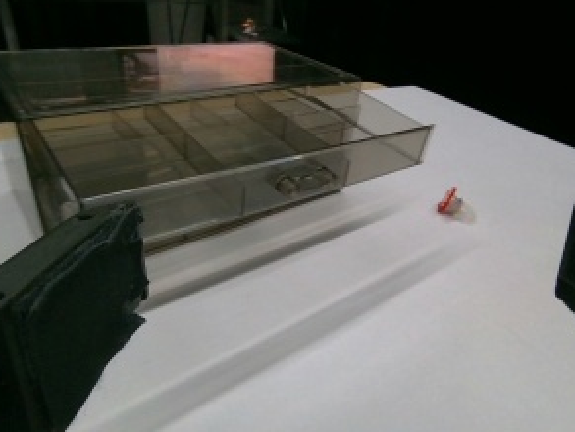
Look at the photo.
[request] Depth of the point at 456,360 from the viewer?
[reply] Depth: 237mm.
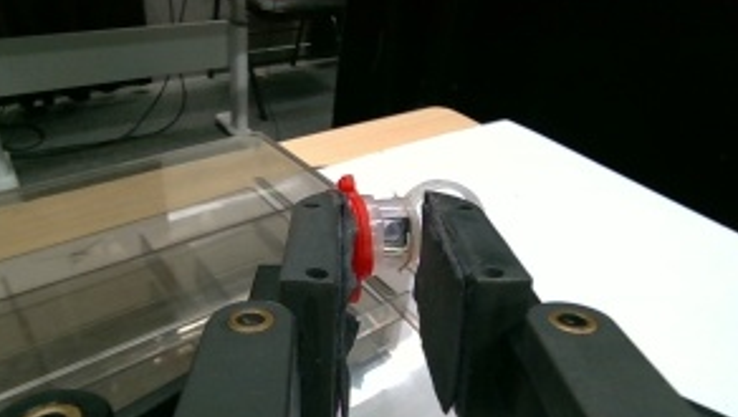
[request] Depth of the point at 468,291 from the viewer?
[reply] Depth: 78mm.
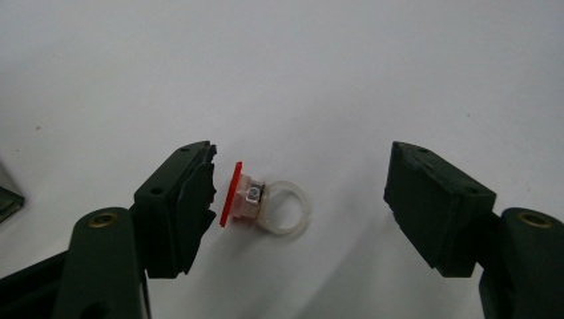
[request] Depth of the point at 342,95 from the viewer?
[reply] Depth: 147mm.
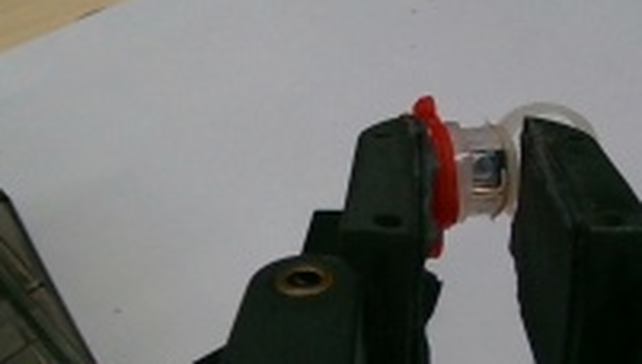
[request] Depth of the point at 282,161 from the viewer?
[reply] Depth: 311mm.
